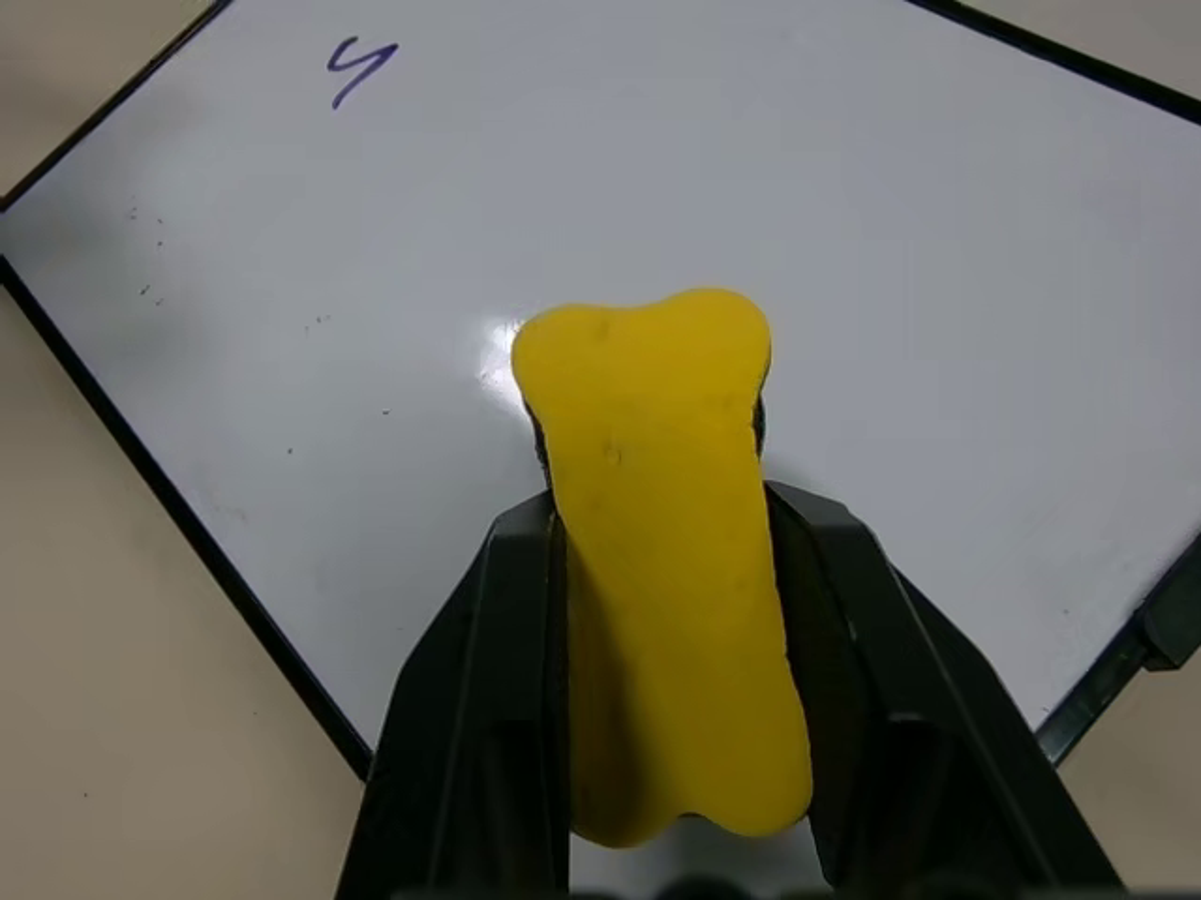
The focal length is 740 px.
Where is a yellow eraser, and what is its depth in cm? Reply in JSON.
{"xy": [685, 713], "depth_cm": 8.0}
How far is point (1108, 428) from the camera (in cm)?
13.1
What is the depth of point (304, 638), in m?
0.147
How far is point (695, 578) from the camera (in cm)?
8.3
